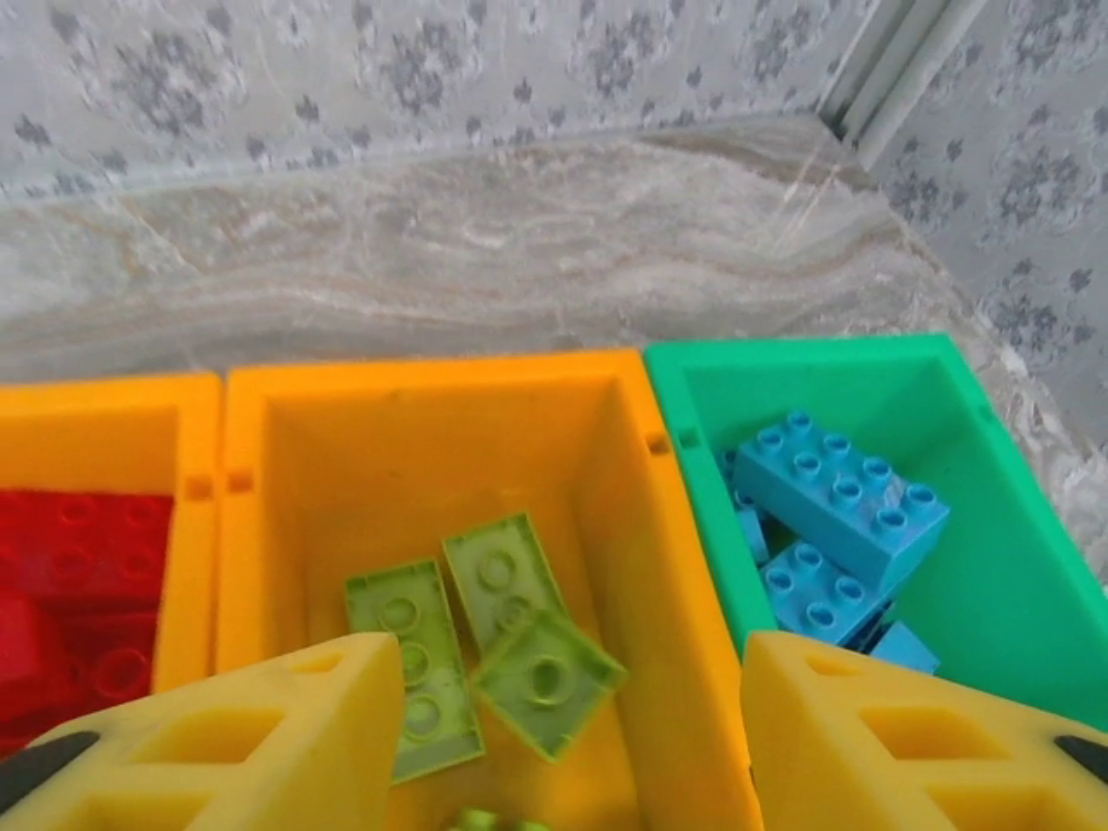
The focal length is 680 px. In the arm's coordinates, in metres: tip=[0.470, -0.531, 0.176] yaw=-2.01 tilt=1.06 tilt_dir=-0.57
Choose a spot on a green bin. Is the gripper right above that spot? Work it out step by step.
Green bin: pixel (814, 355)
Going straight down, the gripper lands at: (470, 783)
Offset right in the image ≈ 0.096 m
Offset up in the image ≈ 0.122 m
Image right, in the arm's axes = (cos(yaw), sin(yaw)) = (cos(-2.01), sin(-2.01)) = (-0.425, -0.905)
Image up, in the arm's axes = (-sin(yaw), cos(yaw)) = (0.905, -0.425)
Move = offset right × image right + offset up × image up = 0.096 × (-0.425, -0.905) + 0.122 × (0.905, -0.425) = (0.070, -0.139) m
Target = tip + move = (0.470, -0.531) + (0.070, -0.139) = (0.540, -0.670) m
Length of the move = √(0.070² + (-0.139)²) = 0.156 m
Lined up (within 0.02 m)? 0.156 ≥ 0.02, so no
